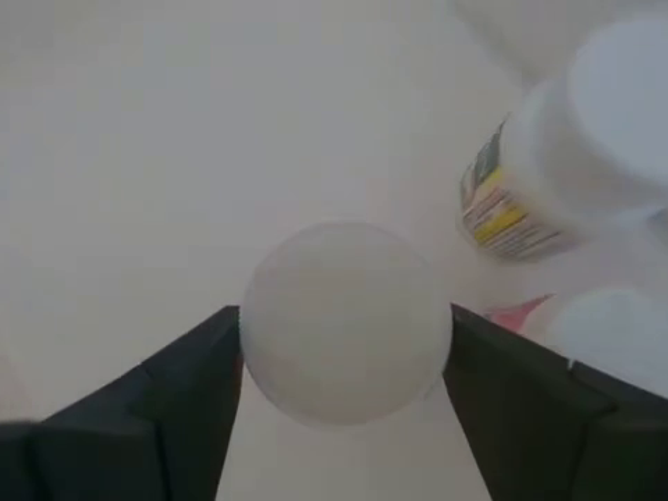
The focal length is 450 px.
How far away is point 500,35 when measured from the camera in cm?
20.8

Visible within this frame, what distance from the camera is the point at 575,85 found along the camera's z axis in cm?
11.4

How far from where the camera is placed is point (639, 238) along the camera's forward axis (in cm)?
19.7

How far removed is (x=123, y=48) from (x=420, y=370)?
0.703 feet

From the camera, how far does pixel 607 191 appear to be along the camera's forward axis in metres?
0.124

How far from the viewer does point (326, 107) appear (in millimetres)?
208

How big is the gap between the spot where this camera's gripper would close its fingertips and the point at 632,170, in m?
0.080

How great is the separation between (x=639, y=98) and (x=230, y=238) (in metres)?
0.151

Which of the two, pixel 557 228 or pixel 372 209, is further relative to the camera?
pixel 372 209

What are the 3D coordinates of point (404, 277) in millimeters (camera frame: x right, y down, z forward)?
(14, 6, 93)

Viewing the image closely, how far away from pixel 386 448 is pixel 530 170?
0.119 m

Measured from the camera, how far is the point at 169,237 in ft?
0.655

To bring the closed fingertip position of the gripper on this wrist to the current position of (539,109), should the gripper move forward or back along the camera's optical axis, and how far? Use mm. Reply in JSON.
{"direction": "forward", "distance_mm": 22}

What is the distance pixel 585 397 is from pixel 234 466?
15.7 cm

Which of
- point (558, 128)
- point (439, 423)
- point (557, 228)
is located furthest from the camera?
point (439, 423)

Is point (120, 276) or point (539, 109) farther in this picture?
point (120, 276)

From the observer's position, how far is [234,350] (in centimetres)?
8.7

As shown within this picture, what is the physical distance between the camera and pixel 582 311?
0.395 feet

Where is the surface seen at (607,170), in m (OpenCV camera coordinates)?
(0.068, -0.020, 0.118)

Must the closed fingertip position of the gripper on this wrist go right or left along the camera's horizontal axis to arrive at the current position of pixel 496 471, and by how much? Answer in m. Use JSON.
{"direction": "right", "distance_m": 0.028}

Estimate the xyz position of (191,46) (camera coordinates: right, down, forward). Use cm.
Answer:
(-7.0, -10.0, 21.4)

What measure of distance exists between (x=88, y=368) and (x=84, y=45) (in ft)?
0.520

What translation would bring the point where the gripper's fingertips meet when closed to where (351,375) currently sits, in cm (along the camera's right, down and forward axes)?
(0.1, 0.6, -2.1)

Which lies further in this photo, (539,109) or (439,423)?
(439,423)

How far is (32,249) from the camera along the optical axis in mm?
200

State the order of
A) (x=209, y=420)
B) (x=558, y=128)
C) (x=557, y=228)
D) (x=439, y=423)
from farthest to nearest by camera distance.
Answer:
(x=439, y=423) → (x=557, y=228) → (x=558, y=128) → (x=209, y=420)

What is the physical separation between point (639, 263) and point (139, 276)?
0.214 m
